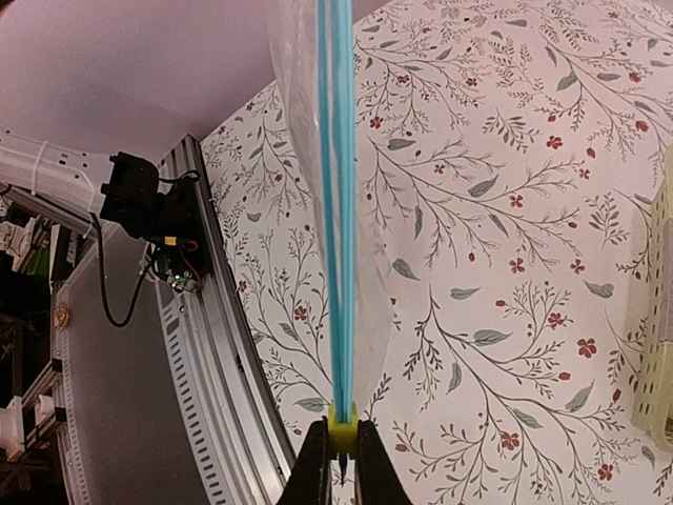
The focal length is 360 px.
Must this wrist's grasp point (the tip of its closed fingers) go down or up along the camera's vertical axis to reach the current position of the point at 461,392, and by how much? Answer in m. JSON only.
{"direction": "down", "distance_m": 0.064}

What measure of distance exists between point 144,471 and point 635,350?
58.5 cm

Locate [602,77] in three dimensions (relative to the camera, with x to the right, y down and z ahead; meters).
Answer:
(0.297, -0.195, 0.295)

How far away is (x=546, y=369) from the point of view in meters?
0.242

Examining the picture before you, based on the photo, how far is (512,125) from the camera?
330 millimetres

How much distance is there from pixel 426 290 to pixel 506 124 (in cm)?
19.5

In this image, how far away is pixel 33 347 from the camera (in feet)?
7.991

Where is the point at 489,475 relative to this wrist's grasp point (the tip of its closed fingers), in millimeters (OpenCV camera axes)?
(119, 126, 137)

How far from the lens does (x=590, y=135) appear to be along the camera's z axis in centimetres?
28.5

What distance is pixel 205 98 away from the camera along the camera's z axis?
57.9cm

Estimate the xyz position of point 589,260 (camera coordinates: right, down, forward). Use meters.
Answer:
(0.213, 0.008, 0.253)

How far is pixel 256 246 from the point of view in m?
0.427

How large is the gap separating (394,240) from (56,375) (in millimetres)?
755

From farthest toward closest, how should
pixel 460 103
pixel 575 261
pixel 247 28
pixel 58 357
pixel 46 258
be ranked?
pixel 46 258, pixel 58 357, pixel 247 28, pixel 460 103, pixel 575 261

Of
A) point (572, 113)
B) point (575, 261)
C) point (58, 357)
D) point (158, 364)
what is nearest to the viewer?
point (575, 261)

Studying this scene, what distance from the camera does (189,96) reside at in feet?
1.851

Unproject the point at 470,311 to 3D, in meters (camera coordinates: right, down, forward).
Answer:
(0.113, 0.052, 0.289)

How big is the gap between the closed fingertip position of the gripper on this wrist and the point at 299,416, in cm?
25.7

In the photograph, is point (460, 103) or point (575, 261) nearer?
point (575, 261)

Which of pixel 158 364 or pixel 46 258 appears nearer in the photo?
pixel 158 364

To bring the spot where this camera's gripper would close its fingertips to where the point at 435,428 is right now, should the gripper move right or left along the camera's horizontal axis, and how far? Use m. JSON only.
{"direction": "right", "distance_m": 0.080}

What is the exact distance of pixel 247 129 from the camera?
527mm

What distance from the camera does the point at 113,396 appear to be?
466mm

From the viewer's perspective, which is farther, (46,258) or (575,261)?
(46,258)

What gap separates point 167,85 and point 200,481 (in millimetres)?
605

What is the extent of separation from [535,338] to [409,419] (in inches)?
4.92

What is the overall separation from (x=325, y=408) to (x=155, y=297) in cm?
32.4
